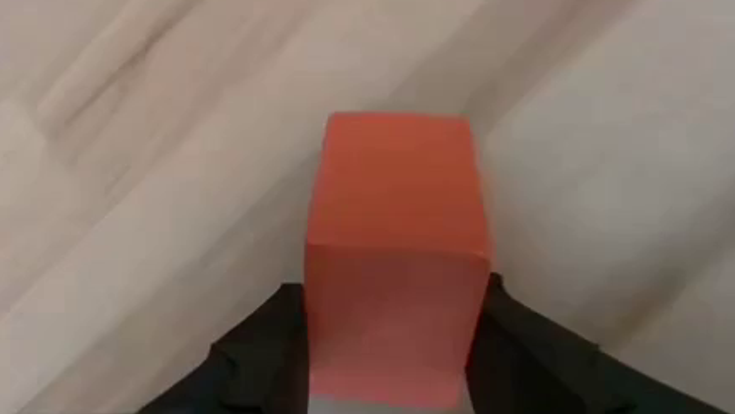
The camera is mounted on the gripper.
### Can you tell how far the point at column 239, row 16 is from the camera?
About 0.120 meters

### dist the point at column 51, row 311 to the point at column 332, row 112?
About 0.080 meters

### the point at column 332, row 112 vs the point at column 463, row 303, which is further away
The point at column 332, row 112

### Of the point at column 51, row 311 and the point at column 326, row 394, which sits deeper in the scene?
The point at column 51, row 311

### Report the depth difference of the point at column 24, row 164 with respect to the point at column 725, row 217.
About 0.031 meters

